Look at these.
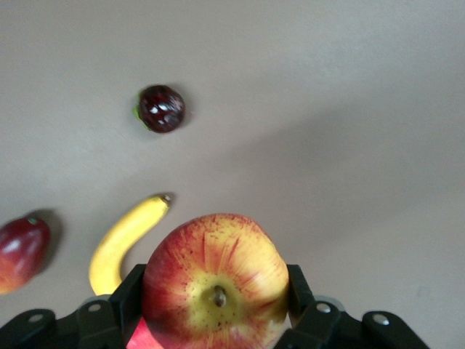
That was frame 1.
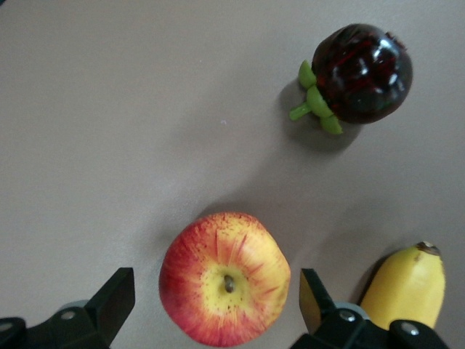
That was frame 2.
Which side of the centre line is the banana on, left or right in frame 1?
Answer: left
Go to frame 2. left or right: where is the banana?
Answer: right
